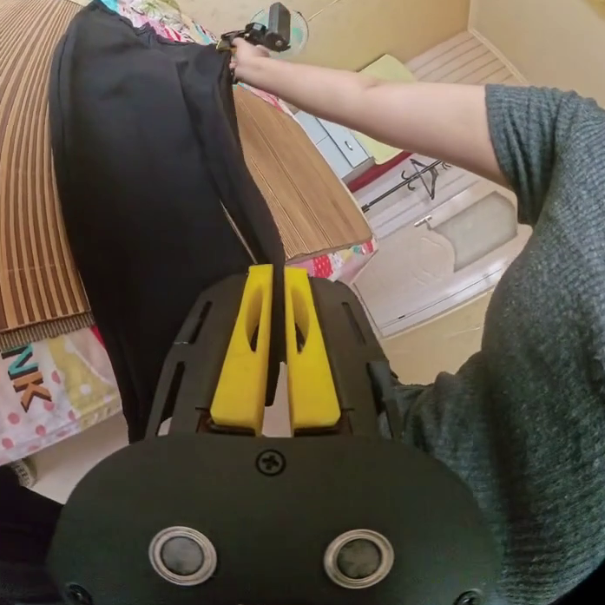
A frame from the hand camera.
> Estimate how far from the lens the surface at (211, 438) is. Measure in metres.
0.053 m
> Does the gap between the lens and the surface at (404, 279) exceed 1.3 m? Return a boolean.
True
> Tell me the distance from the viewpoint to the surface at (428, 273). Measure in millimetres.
3185 mm
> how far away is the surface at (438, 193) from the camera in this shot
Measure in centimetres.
279.1 cm
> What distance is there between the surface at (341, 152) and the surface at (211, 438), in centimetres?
303.9 cm
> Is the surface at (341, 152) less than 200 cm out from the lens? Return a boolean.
False
